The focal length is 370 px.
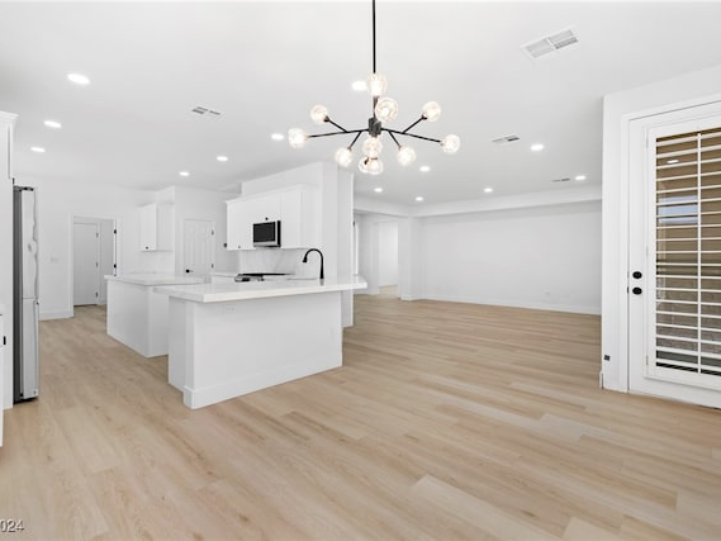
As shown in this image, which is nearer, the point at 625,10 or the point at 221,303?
the point at 625,10

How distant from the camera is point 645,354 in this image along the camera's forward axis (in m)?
3.17

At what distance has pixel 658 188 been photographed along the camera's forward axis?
10.2 ft

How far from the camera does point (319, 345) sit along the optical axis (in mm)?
3902

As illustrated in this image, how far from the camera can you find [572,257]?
8.46 m

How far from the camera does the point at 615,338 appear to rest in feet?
10.9

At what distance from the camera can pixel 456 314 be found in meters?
7.92

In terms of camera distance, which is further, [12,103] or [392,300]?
[392,300]

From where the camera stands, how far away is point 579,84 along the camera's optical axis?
320 centimetres

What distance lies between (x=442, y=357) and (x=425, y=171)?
3.40 m

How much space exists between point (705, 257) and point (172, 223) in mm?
8156

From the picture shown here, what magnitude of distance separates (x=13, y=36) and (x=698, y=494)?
487 cm

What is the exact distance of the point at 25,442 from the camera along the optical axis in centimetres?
233

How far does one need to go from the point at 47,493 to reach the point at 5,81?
3.32 meters

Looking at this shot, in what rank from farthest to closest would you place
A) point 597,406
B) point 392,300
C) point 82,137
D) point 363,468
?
point 392,300
point 82,137
point 597,406
point 363,468

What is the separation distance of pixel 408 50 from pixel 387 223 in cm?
1037

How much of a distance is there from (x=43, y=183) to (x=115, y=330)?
12.4ft

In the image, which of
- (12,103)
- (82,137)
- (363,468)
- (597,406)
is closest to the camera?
(363,468)

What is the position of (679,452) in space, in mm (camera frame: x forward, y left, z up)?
(2273, -1935, -1107)

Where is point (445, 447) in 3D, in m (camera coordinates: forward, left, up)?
(2.34, -0.53, -1.11)

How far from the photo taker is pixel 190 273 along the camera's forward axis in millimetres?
7850

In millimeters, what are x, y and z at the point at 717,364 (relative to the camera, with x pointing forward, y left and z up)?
(2895, -2754, -724)
